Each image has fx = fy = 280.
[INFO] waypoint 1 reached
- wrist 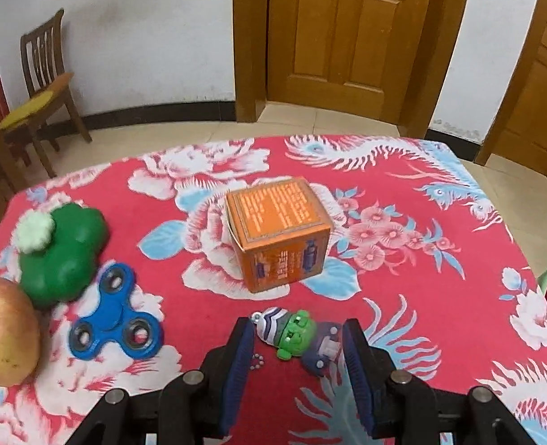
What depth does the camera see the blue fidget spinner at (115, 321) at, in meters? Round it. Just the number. 0.14
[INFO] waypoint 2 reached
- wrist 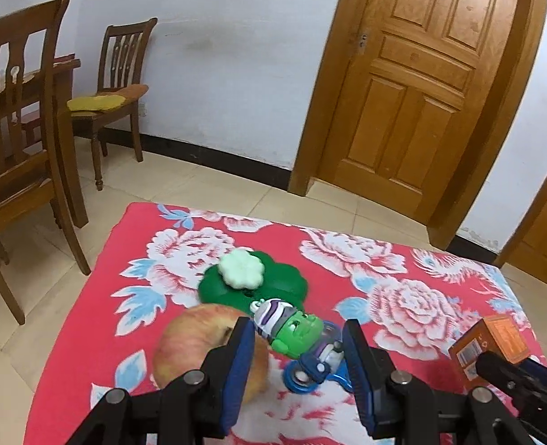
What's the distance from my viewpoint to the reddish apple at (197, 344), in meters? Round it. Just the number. 0.13
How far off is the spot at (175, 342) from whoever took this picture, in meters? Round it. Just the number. 0.13
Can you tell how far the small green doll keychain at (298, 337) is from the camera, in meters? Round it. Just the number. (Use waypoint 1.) 0.13
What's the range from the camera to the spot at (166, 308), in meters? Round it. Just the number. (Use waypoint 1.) 0.16
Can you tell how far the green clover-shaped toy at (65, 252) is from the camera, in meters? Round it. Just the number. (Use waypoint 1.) 0.16
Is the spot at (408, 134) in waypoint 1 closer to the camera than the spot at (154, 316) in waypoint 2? nope
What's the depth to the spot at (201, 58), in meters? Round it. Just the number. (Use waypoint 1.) 1.15
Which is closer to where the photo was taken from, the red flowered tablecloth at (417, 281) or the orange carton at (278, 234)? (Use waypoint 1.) orange carton
